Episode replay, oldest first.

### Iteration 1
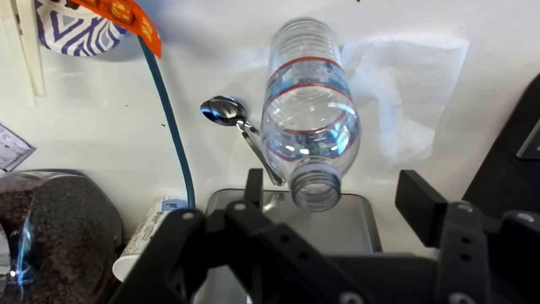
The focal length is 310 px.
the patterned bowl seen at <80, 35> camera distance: 277 mm

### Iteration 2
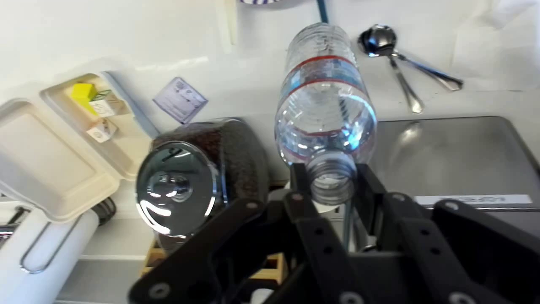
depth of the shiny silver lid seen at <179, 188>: 412 mm

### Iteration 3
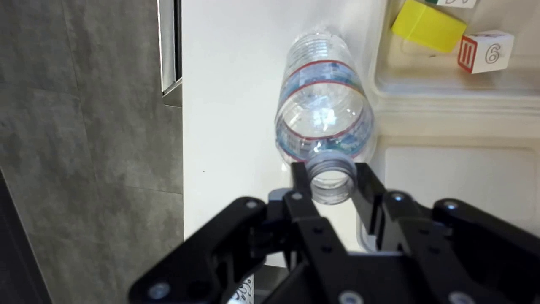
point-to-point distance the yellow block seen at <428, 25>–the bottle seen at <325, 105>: 169 mm

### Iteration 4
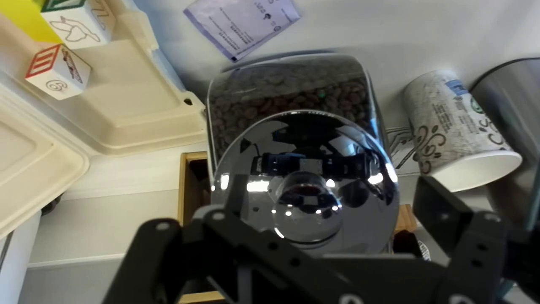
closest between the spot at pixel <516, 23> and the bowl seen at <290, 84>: the bowl seen at <290, 84>
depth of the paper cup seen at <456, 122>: 299 mm

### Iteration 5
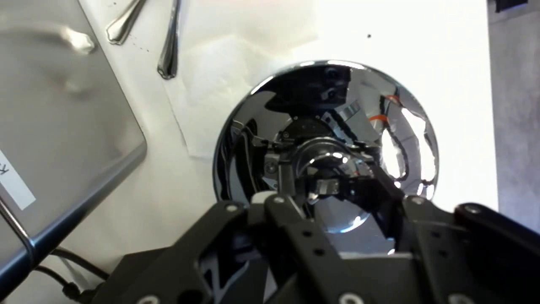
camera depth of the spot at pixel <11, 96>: 209 mm

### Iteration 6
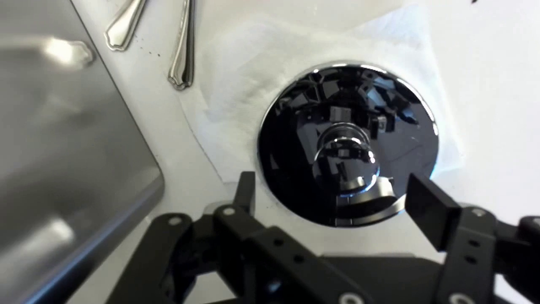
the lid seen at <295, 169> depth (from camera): 242 mm
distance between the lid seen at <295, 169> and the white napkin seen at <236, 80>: 82 mm
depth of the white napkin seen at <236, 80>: 234 mm
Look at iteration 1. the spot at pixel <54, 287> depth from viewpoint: 363 mm
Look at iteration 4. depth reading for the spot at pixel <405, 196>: 516 mm
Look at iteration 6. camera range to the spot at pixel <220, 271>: 119 mm
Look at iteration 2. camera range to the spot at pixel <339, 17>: 379 mm
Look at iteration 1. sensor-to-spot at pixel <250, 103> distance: 349 mm
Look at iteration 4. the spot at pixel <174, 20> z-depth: 251 mm
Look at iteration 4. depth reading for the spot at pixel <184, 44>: 273 mm
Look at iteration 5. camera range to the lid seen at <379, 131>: 195 mm
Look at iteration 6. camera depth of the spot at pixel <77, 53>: 218 mm
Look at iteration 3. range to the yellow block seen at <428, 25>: 273 mm
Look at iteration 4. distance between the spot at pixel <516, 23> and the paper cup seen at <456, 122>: 103 mm
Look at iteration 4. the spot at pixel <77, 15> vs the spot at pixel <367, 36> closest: the spot at pixel <77, 15>
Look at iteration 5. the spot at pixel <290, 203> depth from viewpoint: 123 mm
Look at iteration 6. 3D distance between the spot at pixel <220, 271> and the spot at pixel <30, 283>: 109 mm
